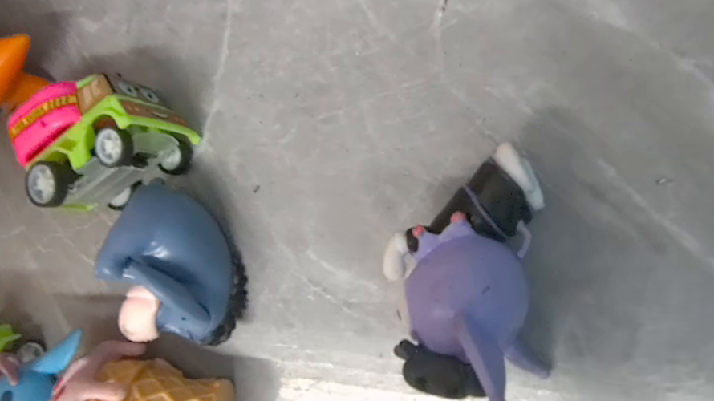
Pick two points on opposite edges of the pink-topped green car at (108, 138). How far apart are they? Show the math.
Actual size ≈ 5.1 cm
Opposite edges: (21, 164), (182, 117)
Size in pixels = √((182 - 21)² + (164 - 117)²) = 168 px
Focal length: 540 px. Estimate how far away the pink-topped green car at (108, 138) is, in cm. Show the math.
Distance from the camera = focal length × actual size / size in pixels = 540 × 5.1 / 168 = 16.4 cm
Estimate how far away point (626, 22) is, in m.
0.146
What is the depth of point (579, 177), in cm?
15.2
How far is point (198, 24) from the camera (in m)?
0.177
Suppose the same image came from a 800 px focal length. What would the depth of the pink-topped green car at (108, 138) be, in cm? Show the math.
Distance from the camera = focal length × actual size / size in pixels = 800 × 5.1 / 168 = 24.3 cm
